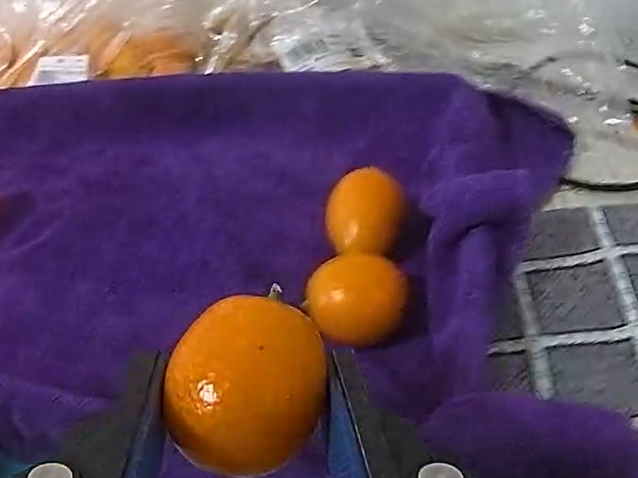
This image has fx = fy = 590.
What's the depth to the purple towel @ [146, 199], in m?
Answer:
About 0.294 metres
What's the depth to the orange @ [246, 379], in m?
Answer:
About 0.103 metres
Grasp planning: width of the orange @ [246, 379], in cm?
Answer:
About 3.1 centimetres
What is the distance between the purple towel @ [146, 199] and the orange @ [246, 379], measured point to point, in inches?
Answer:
About 7.9 inches
